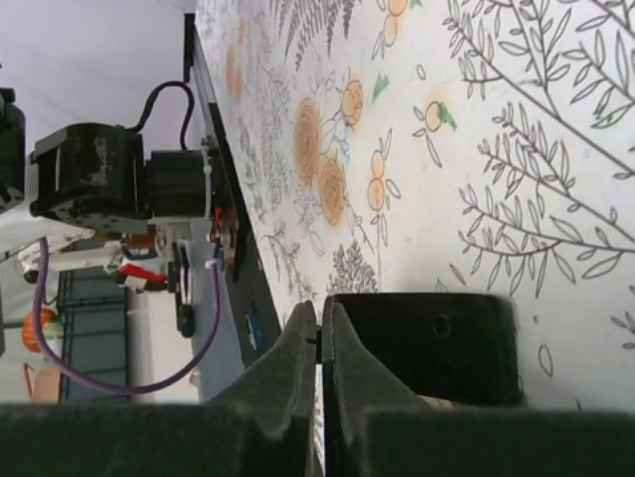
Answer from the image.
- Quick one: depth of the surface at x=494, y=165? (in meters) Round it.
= 0.12
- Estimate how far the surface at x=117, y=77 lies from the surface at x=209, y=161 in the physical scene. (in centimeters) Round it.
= 32
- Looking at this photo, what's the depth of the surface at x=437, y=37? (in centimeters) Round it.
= 14
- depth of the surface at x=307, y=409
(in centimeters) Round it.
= 8
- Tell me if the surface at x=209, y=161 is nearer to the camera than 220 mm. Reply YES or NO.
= NO
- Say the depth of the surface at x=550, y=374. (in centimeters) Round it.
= 10
